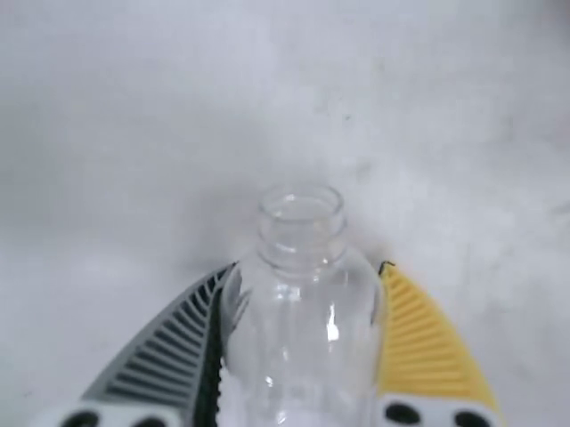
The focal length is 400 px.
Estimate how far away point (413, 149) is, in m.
0.119
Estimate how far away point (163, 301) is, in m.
0.143
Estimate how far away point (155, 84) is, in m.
0.113
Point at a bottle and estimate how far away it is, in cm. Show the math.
Pixel: (304, 307)
Opposite edges: (222, 306), (382, 306)
Size in pixels = 382 − 222 = 160 px
Actual size ≈ 4.3 cm
Distance from the camera = focal length × actual size / size in pixels = 400 × 4.3 / 160 = 10.8 cm
